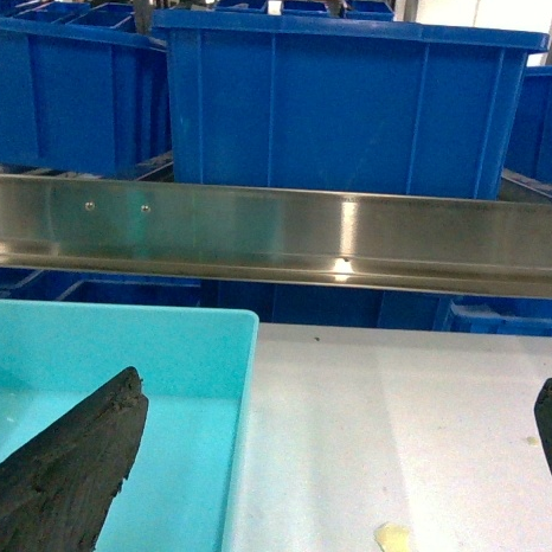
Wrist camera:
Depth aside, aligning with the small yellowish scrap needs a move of 0.06 m right and 0.28 m down.
